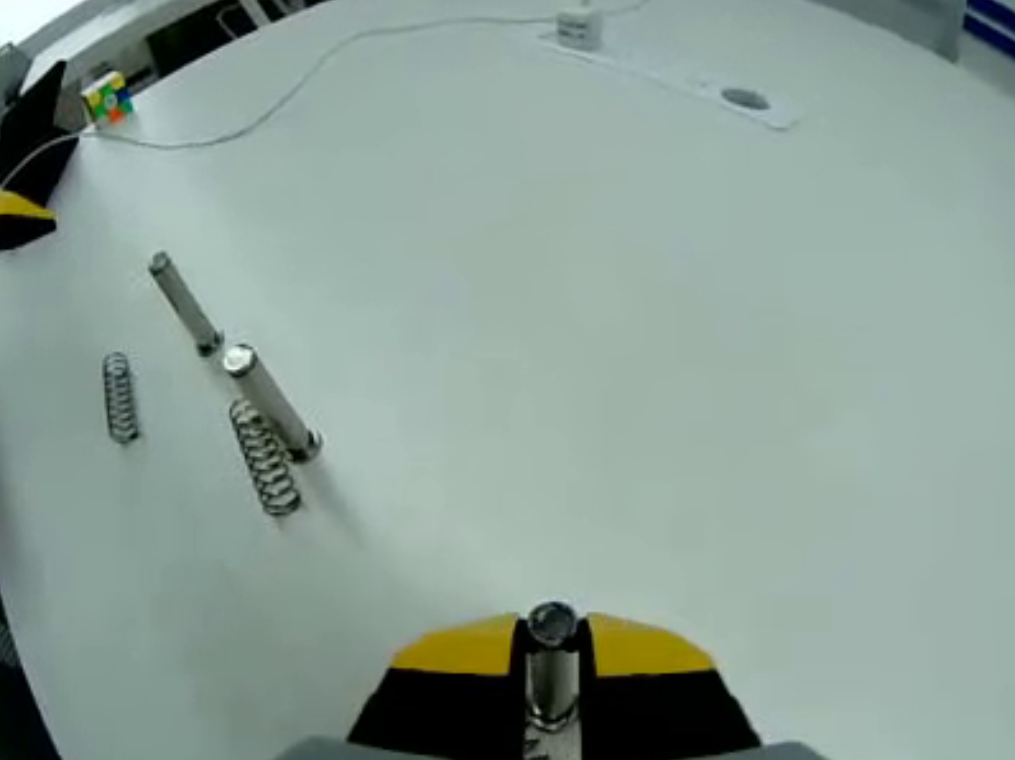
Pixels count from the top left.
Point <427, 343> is 0 mm above the tabletop.
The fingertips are 38 mm off the tabletop.
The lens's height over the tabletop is 176 mm.
